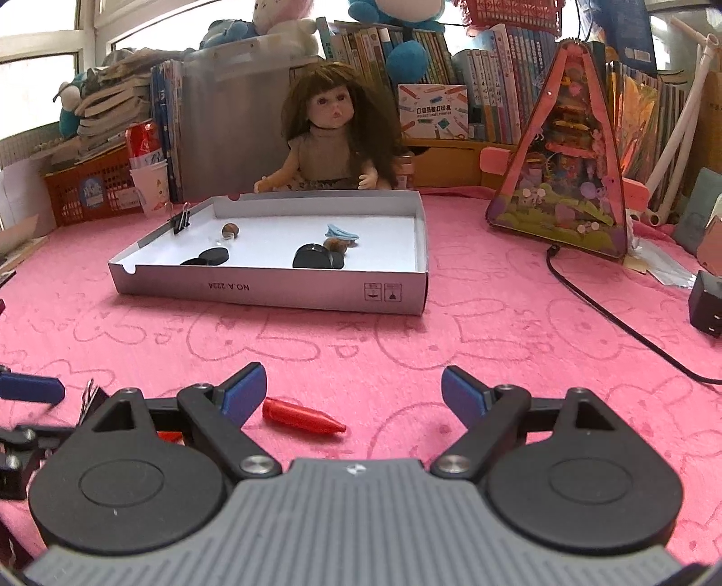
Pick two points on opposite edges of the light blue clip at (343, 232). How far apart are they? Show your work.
Physical size ~ 3.3 cm
Edge pixels: (327, 230), (357, 235)
Apparent size = sqrt((357 - 327)**2 + (235 - 230)**2) = 30 px
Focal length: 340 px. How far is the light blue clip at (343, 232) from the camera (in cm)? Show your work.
Distance = focal length * physical size / apparent size = 340 * 3.3 / 30 = 37.4 cm
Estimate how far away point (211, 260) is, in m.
0.320
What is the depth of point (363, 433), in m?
0.159
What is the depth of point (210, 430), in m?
0.066
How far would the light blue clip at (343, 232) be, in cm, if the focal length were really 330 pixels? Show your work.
Distance = focal length * physical size / apparent size = 330 * 3.3 / 30 = 36.3 cm
